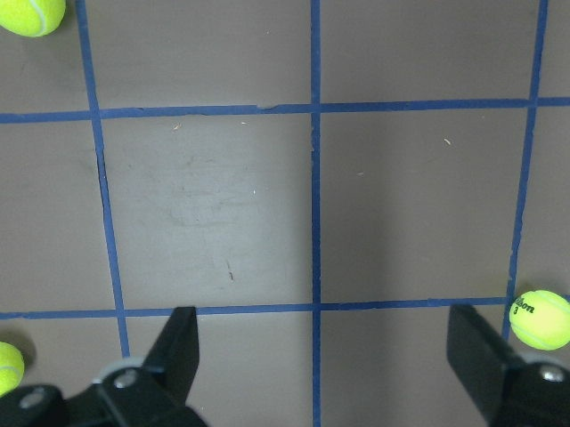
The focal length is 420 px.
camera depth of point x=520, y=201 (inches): 19
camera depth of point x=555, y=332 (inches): 18
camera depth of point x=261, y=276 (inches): 20
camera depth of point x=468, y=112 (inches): 18
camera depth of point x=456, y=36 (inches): 17
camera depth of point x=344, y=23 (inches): 17
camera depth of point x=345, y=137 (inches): 18
